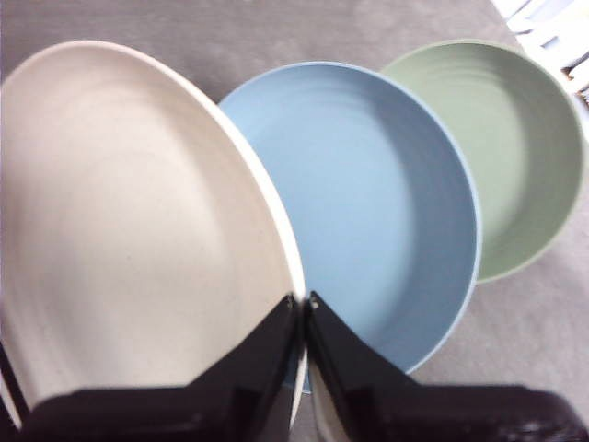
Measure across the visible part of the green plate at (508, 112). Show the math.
Physical span ≈ 16.9 cm
Edges: (455, 42), (549, 243)
Span in the image = √((549 − 455)² + (243 − 42)²) = 222 px
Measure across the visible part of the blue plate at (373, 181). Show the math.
Physical span ≈ 17.1 cm
Edges: (308, 62), (441, 342)
Span in the image = √((441 − 308)² + (342 − 62)²) = 310 px
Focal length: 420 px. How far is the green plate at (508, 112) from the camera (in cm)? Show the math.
Distance = focal length × physical span / span in the image = 420 × 16.9 / 222 = 32.0 cm
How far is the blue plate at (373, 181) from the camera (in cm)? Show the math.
Distance = focal length × physical span / span in the image = 420 × 17.1 / 310 = 23.2 cm
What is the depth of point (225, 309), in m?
0.164
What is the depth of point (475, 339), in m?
0.417
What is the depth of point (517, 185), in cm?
33.9
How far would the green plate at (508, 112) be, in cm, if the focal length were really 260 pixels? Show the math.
Distance = focal length × physical span / span in the image = 260 × 16.9 / 222 = 19.8 cm
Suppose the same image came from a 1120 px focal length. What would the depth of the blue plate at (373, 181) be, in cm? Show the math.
Distance = focal length × physical span / span in the image = 1120 × 17.1 / 310 = 61.8 cm
